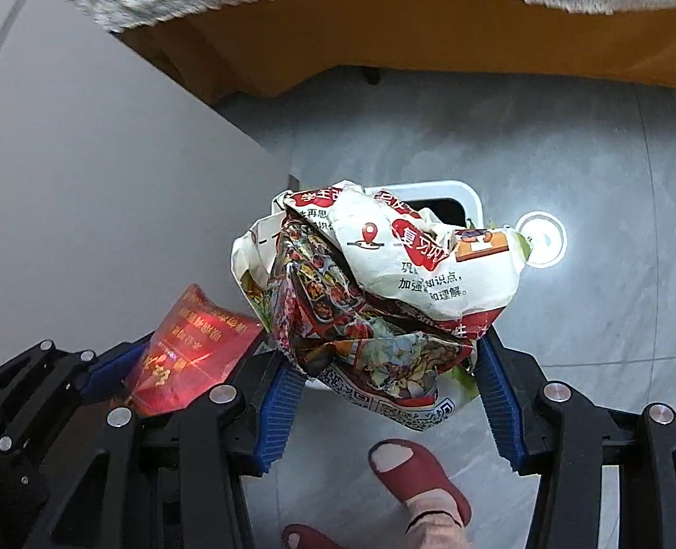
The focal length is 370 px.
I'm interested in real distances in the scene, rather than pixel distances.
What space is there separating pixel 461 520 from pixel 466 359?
25.10 inches

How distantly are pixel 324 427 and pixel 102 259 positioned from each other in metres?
0.537

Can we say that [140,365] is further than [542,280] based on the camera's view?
No

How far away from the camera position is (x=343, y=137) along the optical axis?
0.702m

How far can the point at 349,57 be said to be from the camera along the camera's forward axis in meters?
0.515

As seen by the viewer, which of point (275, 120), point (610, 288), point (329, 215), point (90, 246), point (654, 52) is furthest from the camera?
point (275, 120)

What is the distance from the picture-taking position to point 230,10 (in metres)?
0.393

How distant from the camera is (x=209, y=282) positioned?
0.450 meters

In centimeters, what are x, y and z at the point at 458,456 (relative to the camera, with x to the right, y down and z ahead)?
(21.0, 34.4, 59.8)

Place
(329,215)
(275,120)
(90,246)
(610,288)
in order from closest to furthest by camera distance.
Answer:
(329,215) → (90,246) → (610,288) → (275,120)

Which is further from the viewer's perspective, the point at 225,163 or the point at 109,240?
the point at 225,163

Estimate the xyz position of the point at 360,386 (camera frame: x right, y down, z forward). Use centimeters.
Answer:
(0.6, 3.1, 9.9)

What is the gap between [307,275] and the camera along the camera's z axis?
0.299ft

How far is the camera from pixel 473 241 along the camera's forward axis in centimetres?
9.5

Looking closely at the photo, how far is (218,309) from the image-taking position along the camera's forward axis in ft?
0.504

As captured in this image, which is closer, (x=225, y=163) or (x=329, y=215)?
(x=329, y=215)

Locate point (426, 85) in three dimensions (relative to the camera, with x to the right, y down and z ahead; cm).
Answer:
(16.9, -37.5, 64.9)

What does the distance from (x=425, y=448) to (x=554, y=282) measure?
38.0cm

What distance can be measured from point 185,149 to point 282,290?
36.2 centimetres

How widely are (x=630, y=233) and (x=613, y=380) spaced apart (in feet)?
0.901

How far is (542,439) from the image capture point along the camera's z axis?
0.063m

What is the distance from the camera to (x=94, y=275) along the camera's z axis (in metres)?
0.279
